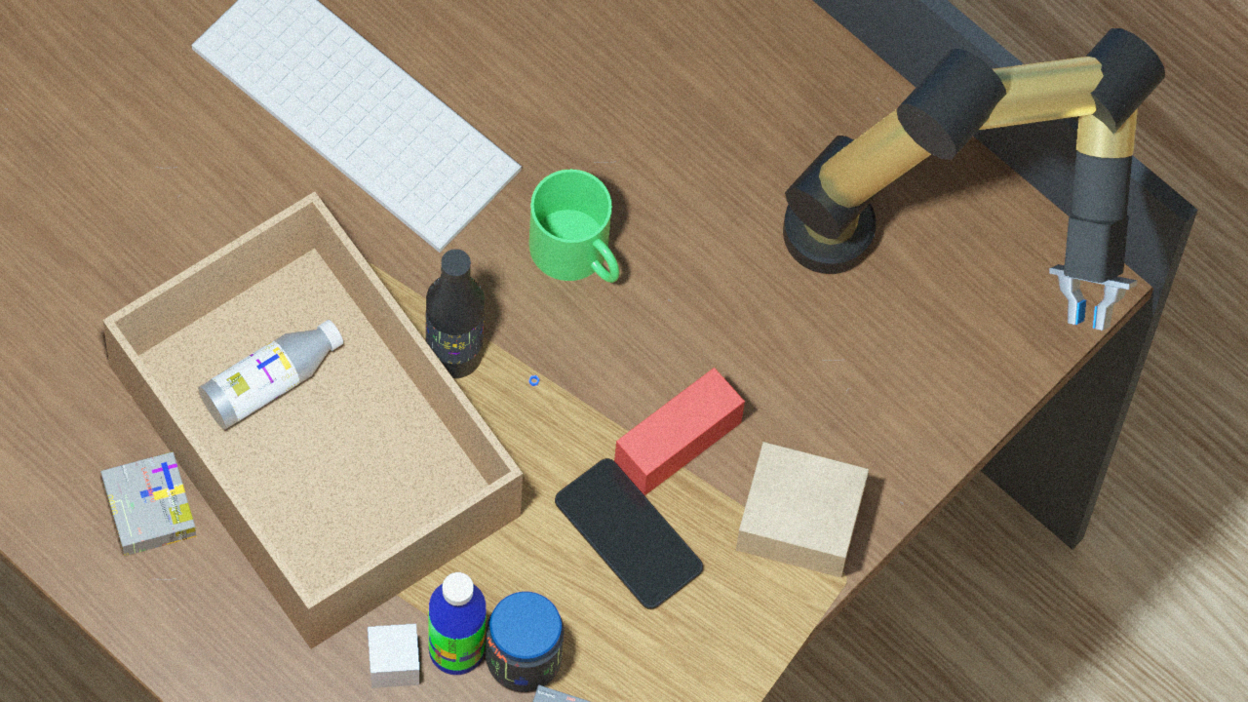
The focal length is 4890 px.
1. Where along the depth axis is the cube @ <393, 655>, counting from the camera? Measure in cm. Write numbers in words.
Four hundred ninety-five centimetres
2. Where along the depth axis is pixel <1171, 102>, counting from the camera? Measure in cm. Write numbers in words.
Six hundred fourteen centimetres
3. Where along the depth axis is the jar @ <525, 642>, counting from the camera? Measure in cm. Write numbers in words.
Four hundred ninety-one centimetres
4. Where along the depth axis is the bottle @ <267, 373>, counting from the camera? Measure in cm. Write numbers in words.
Five hundred six centimetres
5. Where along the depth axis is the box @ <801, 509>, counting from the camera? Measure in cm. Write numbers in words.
Five hundred two centimetres
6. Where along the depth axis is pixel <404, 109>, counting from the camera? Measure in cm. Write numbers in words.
Five hundred twenty-three centimetres
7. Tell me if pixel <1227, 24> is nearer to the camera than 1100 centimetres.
Yep
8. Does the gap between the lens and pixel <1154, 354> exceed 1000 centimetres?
Nope
